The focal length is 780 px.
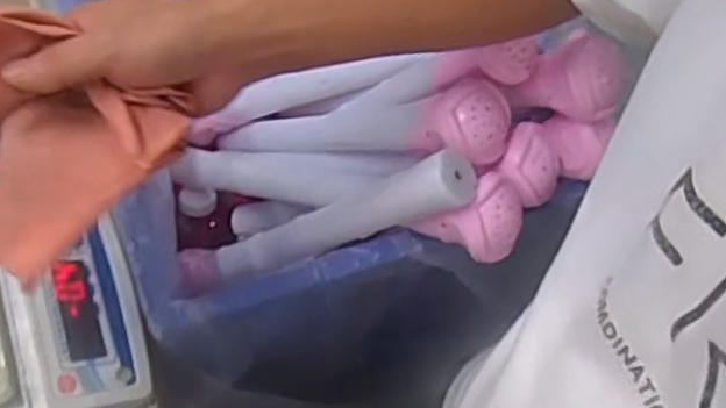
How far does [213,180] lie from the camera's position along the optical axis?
0.642 m

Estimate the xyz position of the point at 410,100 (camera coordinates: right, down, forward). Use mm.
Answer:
(32, -74, 548)

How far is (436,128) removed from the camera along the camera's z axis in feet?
1.613

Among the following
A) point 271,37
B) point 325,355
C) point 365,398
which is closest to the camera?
point 271,37

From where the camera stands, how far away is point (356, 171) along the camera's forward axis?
1.881 ft

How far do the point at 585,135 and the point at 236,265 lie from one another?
0.269 m

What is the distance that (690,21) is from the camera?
0.282m

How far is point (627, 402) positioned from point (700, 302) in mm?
54

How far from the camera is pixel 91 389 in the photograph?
506mm

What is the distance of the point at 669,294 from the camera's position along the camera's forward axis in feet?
0.948

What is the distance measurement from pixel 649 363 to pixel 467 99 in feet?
0.724

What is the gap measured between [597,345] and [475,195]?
0.166m

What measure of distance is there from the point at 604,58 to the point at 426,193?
14.9 cm

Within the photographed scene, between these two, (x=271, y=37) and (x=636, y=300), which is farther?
(x=271, y=37)

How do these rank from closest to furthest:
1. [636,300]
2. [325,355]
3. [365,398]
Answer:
[636,300] < [325,355] < [365,398]

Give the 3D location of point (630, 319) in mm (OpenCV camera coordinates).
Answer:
(99, 42, 311)

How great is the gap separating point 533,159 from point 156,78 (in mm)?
255

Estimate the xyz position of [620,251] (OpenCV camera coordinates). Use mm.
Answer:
(99, 17, 319)

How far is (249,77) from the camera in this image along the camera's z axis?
0.401 m

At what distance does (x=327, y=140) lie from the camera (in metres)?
0.618

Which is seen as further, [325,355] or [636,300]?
[325,355]

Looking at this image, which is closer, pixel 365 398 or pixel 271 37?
pixel 271 37

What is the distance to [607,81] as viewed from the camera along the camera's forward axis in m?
0.510
